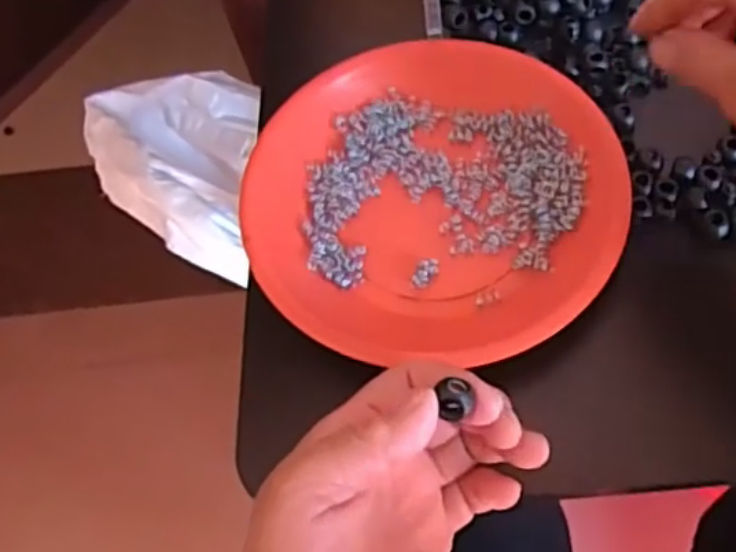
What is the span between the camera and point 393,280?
0.408 meters

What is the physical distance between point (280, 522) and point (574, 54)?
313 millimetres

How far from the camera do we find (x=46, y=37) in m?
1.487

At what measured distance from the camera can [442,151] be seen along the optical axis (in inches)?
17.06

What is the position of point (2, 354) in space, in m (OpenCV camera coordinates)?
(-0.573, 0.119, 1.319)

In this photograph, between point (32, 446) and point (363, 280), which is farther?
point (32, 446)

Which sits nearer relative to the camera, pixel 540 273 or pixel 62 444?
pixel 540 273

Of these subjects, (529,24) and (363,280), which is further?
(529,24)

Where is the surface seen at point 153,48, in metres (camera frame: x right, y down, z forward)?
(-0.424, -0.454, 1.575)

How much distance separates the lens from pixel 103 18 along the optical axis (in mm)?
1533

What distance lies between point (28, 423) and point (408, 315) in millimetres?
1088

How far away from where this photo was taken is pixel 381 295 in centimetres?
40.5

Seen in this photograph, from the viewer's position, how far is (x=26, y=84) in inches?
58.83

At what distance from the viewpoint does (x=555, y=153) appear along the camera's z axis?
41.5 centimetres

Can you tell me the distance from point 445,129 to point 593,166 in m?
0.089

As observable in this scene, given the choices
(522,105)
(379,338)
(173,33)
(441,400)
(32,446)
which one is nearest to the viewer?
(441,400)

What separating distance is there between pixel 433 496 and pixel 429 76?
0.240 metres

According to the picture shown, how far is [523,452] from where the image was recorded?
1.031ft

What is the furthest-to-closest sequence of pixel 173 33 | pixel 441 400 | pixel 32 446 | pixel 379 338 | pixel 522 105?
pixel 173 33, pixel 32 446, pixel 522 105, pixel 379 338, pixel 441 400

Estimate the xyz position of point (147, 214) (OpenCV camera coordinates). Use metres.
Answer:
(-0.182, -0.053, 0.676)

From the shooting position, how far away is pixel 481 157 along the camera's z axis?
16.89 inches

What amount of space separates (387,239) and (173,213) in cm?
29.6

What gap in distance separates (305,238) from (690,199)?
20.2 centimetres
